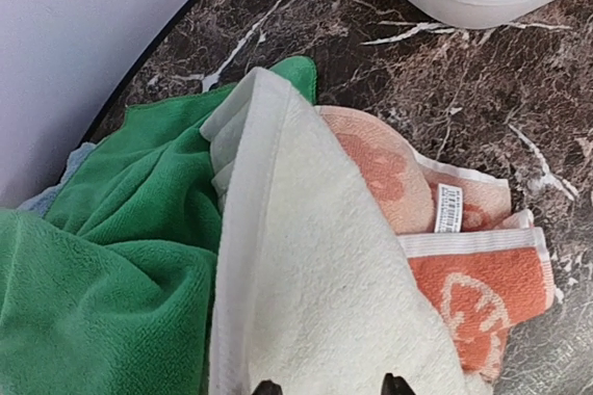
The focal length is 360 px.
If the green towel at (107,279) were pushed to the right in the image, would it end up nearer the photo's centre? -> yes
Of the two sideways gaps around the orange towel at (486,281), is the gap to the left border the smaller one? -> no
